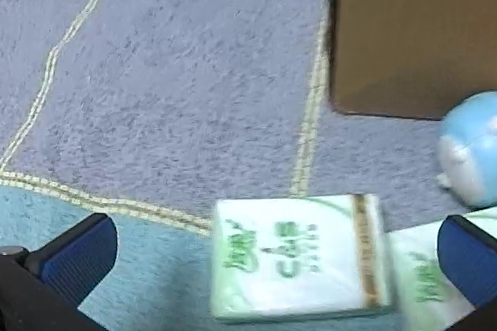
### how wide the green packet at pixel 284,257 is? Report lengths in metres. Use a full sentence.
From the image, the width of the green packet at pixel 284,257 is estimated at 0.063 metres.

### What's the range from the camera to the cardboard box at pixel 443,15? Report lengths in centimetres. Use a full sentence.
The camera is separated from the cardboard box at pixel 443,15 by 17.4 centimetres.

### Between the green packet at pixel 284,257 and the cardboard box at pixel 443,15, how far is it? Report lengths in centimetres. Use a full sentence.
Measured point to point, the cardboard box at pixel 443,15 and the green packet at pixel 284,257 are 10.4 centimetres apart.

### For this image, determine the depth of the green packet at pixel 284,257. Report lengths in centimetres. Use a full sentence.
The green packet at pixel 284,257 lies at roughly 17.6 centimetres from the camera.

